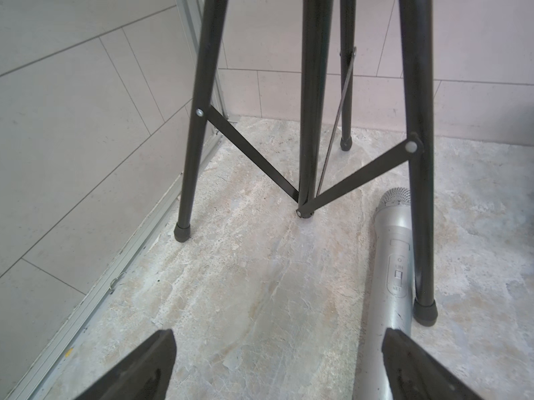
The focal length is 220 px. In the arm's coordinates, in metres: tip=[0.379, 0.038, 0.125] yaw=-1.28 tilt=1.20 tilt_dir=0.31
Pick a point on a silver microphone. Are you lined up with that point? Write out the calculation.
Silver microphone: pixel (392, 290)
Where the gripper would land if it went straight down: (288, 377)
Error right in the image ≈ 0.090 m
Error up in the image ≈ 0.051 m
Image right, in the arm's axes = (cos(yaw), sin(yaw)) = (cos(-1.28), sin(-1.28)) = (0.287, -0.958)
Image up, in the arm's axes = (-sin(yaw), cos(yaw)) = (0.958, 0.287)
Move = error right × image right + error up × image up = 0.090 × (0.287, -0.958) + 0.051 × (0.958, 0.287) = (0.075, -0.072) m
Target = tip + move = (0.379, 0.038) + (0.075, -0.072) = (0.454, -0.034) m
Distance to move = √(0.075² + (-0.072)²) = 0.104 m
Lined up (within 0.02 m)? 0.104 ≥ 0.02, so no
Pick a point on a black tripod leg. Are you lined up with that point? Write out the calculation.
Black tripod leg: pixel (214, 14)
Where the gripper would land if it went straight down: (288, 377)
Error right in the image ≈ -0.035 m
Error up in the image ≈ 0.145 m
Image right, in the arm's axes = (cos(yaw), sin(yaw)) = (cos(-1.28), sin(-1.28)) = (0.287, -0.958)
Image up, in the arm's axes = (-sin(yaw), cos(yaw)) = (0.958, 0.287)
Move = error right × image right + error up × image up = -0.035 × (0.287, -0.958) + 0.145 × (0.958, 0.287) = (0.129, 0.075) m
Target = tip + move = (0.379, 0.038) + (0.129, 0.075) = (0.508, 0.113) m
Distance to move = √(0.129² + 0.075²) = 0.149 m
Lined up (within 0.02 m)? 0.149 ≥ 0.02, so no
